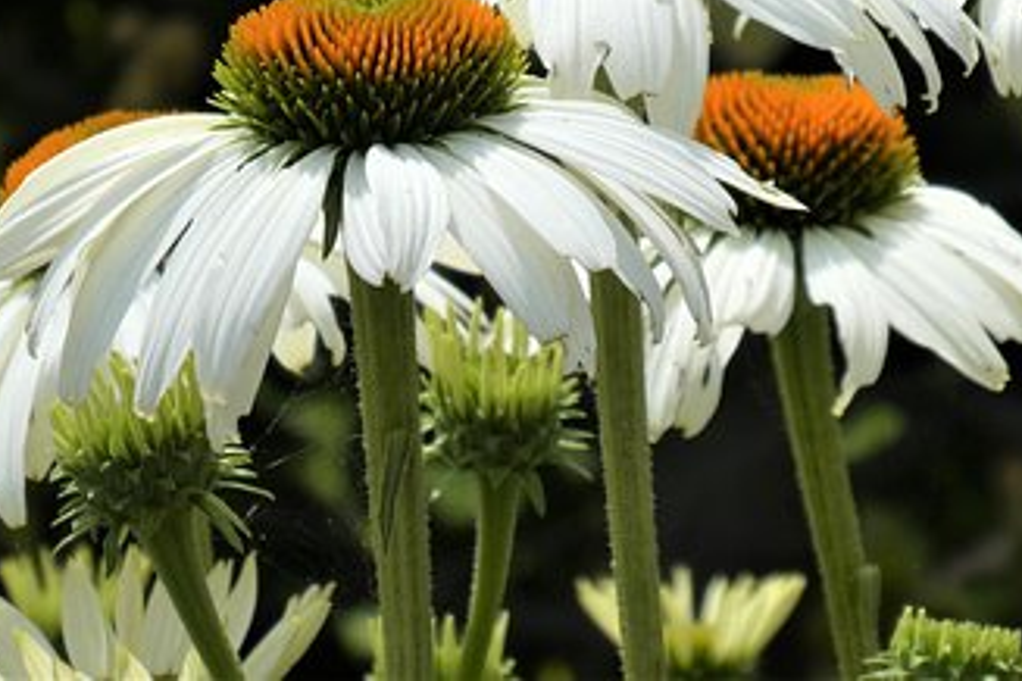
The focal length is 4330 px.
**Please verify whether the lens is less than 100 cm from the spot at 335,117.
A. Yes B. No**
A

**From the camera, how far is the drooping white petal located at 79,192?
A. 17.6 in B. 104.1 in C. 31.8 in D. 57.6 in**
A

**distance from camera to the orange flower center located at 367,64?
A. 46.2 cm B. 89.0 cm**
A

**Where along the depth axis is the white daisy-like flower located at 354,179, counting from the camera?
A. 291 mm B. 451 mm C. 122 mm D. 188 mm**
B

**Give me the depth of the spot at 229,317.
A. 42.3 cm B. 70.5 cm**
A

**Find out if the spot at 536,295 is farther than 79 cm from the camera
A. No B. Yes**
A

